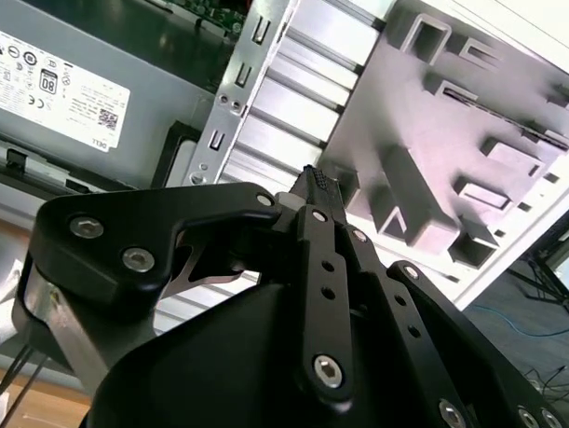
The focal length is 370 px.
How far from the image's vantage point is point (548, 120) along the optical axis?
34.4 cm

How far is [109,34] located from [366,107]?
22.7 centimetres

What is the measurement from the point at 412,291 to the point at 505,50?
30.1cm

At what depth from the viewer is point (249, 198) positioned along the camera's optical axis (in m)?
0.12

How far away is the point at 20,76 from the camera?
200 mm

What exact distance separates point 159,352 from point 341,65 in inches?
12.77

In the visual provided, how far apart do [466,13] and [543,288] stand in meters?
1.21

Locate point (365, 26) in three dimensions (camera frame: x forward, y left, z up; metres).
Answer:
(0.317, -0.070, 0.163)

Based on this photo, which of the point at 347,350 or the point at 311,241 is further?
the point at 311,241

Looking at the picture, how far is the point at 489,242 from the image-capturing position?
0.38 m

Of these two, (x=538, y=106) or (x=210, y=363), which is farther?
(x=538, y=106)

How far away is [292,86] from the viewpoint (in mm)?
347

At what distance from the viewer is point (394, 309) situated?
3.60 inches

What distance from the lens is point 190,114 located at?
205 millimetres

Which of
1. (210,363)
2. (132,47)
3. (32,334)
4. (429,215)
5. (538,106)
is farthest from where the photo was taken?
(538,106)

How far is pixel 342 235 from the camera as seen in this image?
0.419 ft

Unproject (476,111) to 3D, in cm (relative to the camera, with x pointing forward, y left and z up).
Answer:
(34.3, -18.1, 9.7)
